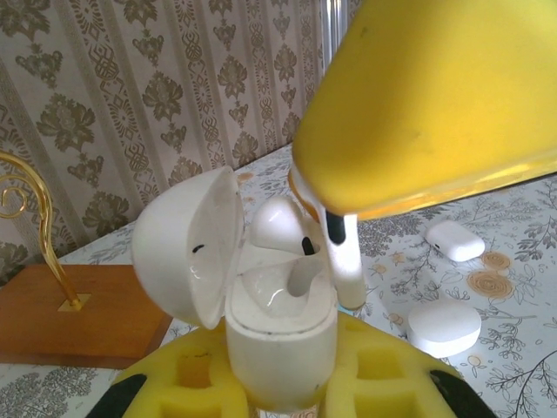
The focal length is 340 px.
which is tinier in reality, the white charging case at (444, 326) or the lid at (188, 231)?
lid

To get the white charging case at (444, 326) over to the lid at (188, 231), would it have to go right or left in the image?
left

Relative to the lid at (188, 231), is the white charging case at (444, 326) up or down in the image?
down

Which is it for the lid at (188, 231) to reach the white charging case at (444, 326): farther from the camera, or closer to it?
farther

